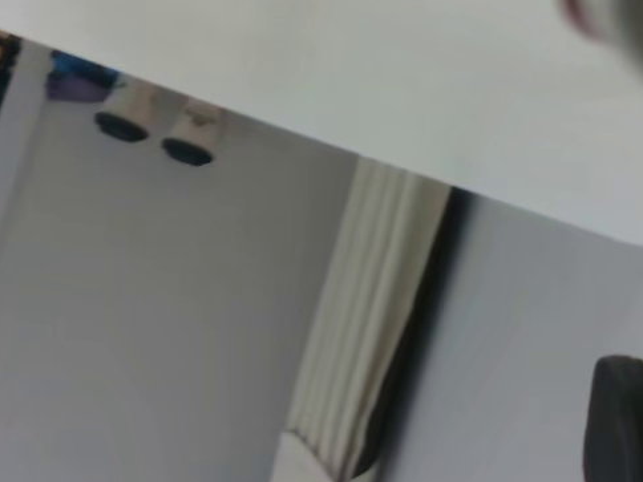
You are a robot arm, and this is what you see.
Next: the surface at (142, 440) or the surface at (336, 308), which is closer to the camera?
The surface at (336, 308).
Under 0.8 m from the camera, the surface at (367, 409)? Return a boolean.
False
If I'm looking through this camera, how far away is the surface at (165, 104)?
1.63 m.
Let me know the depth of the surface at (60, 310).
1.62 m.
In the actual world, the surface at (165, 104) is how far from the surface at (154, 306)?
0.40 m.
